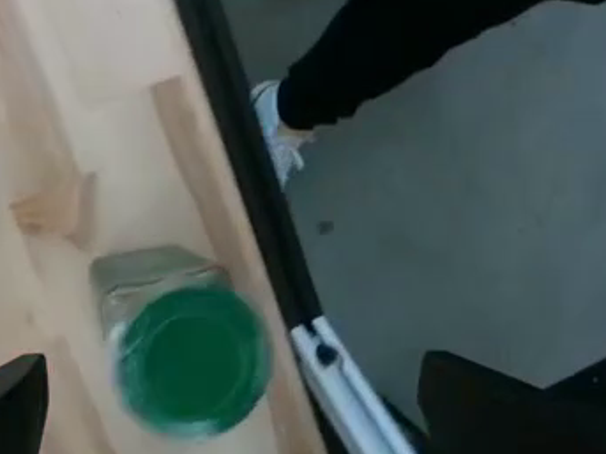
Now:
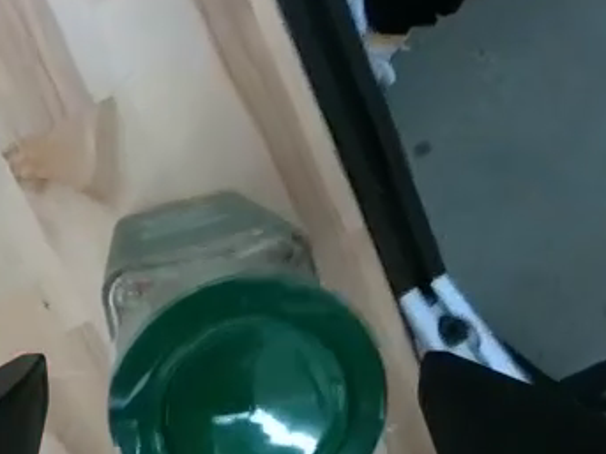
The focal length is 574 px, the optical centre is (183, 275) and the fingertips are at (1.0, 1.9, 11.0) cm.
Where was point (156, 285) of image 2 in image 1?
[133, 295]
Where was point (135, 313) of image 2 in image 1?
[118, 313]
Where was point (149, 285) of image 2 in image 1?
[128, 296]
